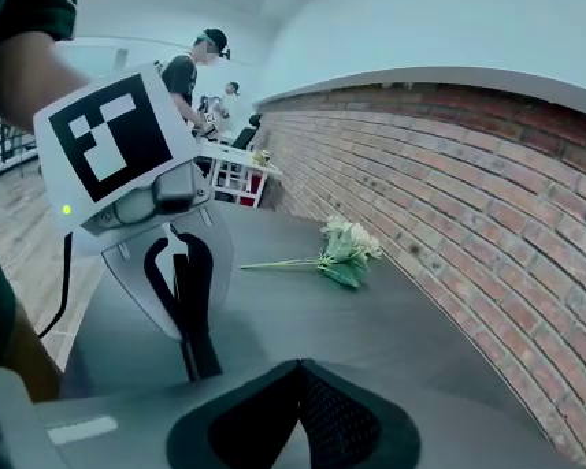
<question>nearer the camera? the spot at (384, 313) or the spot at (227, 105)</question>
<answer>the spot at (384, 313)</answer>
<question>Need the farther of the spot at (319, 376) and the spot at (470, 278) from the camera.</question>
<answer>the spot at (470, 278)</answer>
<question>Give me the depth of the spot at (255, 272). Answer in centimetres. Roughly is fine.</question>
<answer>40 cm</answer>
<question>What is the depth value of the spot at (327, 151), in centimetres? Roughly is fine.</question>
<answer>126 cm</answer>
